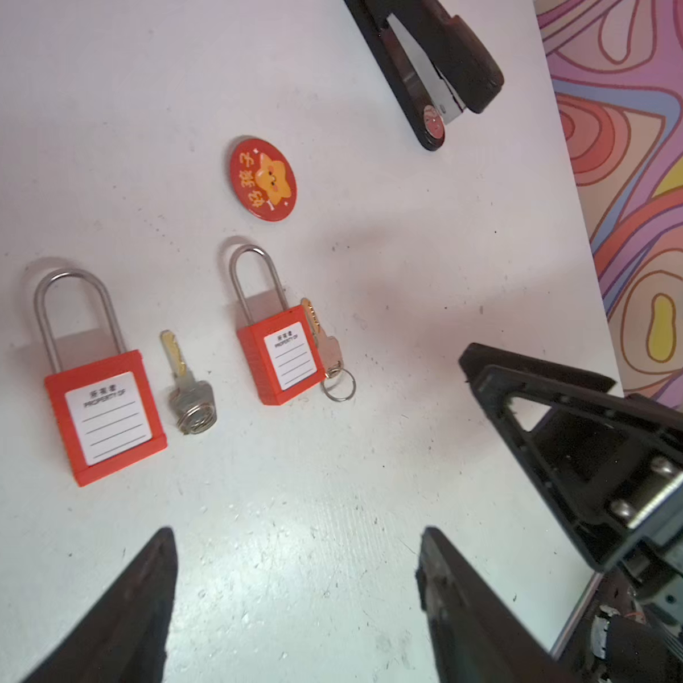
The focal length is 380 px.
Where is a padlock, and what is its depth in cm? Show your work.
Position in the image: (102, 399)
Opposite edges: (61, 269), (123, 467)
Apparent span = √((123 - 61)² + (467 - 269)²) = 207 px
Physical span ≈ 9.0 cm
Depth = focal length · physical span / apparent span = 380 · 9.0 / 207 = 16.5 cm
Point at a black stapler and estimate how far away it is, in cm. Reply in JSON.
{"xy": [440, 69], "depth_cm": 30.8}
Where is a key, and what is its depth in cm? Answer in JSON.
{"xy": [193, 394], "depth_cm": 20.3}
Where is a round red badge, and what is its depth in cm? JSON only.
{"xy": [262, 176], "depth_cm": 24.0}
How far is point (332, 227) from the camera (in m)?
0.28
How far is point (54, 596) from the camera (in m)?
0.16
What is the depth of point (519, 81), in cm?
48.0
